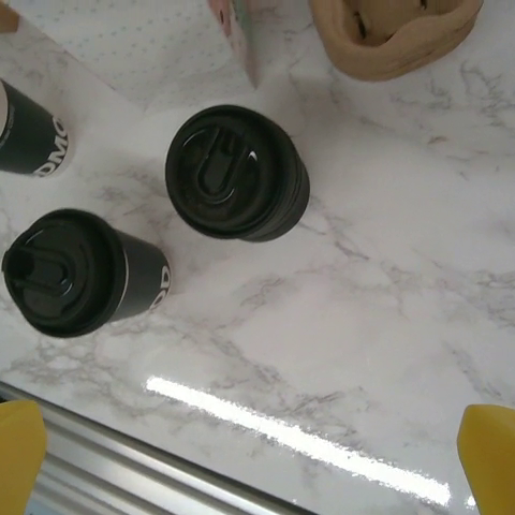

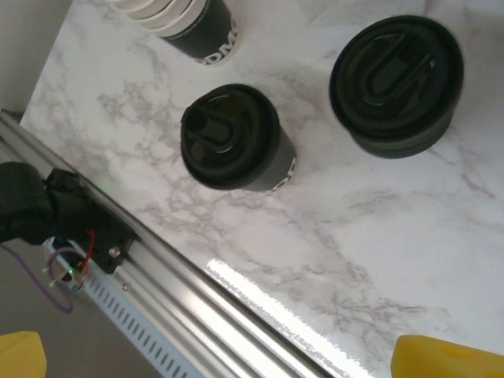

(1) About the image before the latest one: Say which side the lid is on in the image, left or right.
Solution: left
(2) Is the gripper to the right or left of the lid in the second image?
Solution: left
